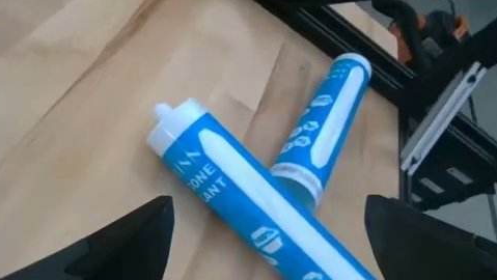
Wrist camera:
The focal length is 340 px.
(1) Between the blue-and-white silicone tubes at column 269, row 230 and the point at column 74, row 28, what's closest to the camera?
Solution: The blue-and-white silicone tubes at column 269, row 230
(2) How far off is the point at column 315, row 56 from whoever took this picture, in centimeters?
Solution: ~43.4 cm
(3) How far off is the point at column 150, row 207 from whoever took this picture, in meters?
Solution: ~0.093 m
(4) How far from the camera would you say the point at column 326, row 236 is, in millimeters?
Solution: ~238 mm
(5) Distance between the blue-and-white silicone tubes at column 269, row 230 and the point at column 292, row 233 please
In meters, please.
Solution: ~0.015 m
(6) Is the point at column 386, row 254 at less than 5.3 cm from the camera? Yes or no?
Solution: No
